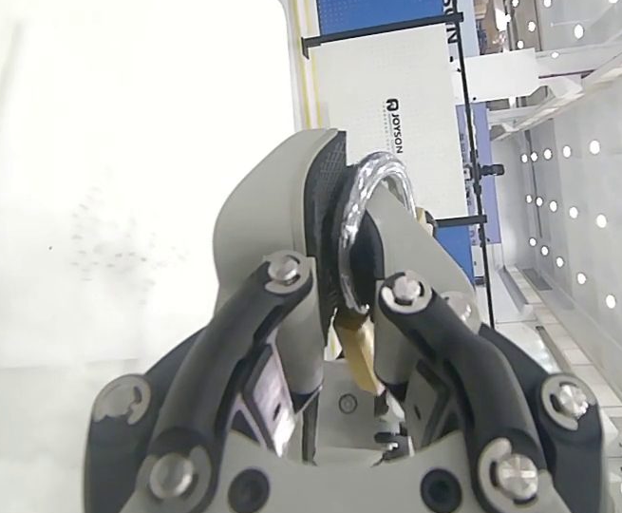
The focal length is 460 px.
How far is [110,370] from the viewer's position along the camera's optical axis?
1.170ft

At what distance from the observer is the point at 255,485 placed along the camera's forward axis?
0.230ft

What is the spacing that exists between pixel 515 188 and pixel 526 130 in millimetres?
904

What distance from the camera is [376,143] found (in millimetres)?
3165

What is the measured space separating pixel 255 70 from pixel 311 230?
56.2 centimetres

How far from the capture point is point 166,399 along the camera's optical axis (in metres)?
0.08

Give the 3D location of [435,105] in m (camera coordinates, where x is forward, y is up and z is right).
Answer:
(2.994, 1.041, 0.865)

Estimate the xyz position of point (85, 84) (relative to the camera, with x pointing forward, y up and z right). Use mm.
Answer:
(316, 121, -160)

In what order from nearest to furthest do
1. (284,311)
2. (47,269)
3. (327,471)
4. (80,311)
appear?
(327,471)
(284,311)
(47,269)
(80,311)

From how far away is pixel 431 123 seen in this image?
3025 mm

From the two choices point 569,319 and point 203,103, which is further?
point 569,319

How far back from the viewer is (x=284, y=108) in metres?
0.71

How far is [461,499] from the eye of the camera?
64mm

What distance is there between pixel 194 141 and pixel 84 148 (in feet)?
0.48

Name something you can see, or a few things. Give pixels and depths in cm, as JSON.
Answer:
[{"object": "silver shackle", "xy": [383, 184], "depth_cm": 12.5}]

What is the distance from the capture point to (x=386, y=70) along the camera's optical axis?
3.04 m

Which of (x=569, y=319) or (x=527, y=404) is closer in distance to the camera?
(x=527, y=404)

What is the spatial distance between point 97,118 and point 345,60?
311.2 centimetres
